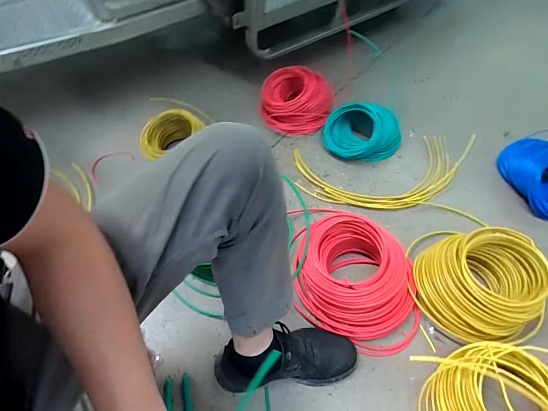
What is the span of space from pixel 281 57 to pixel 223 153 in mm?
975

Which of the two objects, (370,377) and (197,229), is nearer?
(197,229)

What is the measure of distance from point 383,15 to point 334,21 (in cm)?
40.7

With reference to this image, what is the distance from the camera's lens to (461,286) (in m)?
0.720

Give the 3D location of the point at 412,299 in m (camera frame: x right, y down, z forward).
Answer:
(0.309, 0.210, 0.763)

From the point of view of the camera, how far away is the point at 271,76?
3.661 ft

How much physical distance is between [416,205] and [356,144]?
0.802ft

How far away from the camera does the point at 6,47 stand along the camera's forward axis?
85.3 cm

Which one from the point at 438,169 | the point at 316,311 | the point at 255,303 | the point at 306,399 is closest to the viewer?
the point at 255,303

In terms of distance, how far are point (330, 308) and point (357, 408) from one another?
0.192 metres

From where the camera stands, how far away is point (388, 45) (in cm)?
176.3

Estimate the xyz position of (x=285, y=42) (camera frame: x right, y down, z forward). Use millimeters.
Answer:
(40, -565, 1180)

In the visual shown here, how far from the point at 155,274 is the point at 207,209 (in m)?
0.096

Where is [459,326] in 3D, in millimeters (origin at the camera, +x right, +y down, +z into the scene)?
(395, 257, 725)

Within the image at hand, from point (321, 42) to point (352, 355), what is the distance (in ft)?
3.722

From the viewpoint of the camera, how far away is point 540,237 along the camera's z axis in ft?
2.914

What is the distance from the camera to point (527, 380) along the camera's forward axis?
57.9cm

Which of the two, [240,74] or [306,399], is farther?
[240,74]

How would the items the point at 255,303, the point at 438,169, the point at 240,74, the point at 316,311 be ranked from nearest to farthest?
the point at 255,303 → the point at 316,311 → the point at 438,169 → the point at 240,74

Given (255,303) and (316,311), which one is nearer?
(255,303)

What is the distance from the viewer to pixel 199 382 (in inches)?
26.58

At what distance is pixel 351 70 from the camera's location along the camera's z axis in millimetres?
1252

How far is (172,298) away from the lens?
0.766 metres
